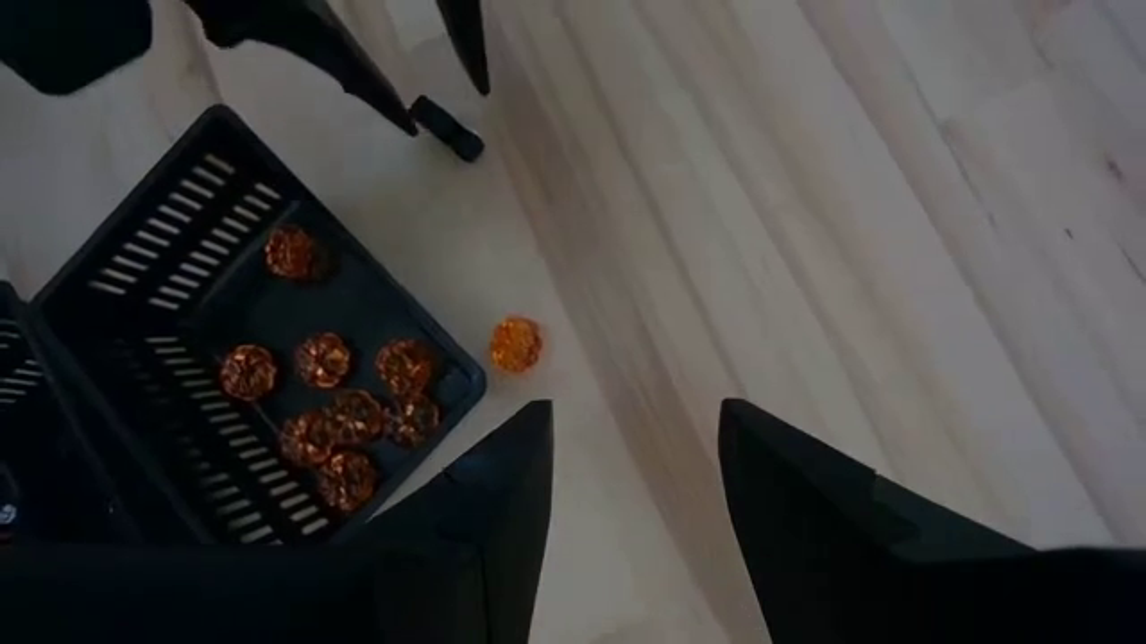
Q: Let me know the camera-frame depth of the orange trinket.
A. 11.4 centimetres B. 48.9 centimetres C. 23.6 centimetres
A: C. 23.6 centimetres
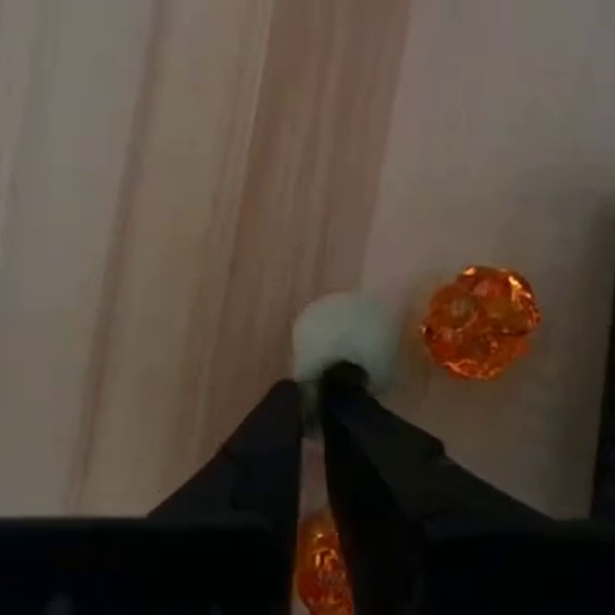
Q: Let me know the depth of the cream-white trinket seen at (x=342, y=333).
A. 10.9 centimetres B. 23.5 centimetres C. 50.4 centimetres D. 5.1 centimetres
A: A. 10.9 centimetres
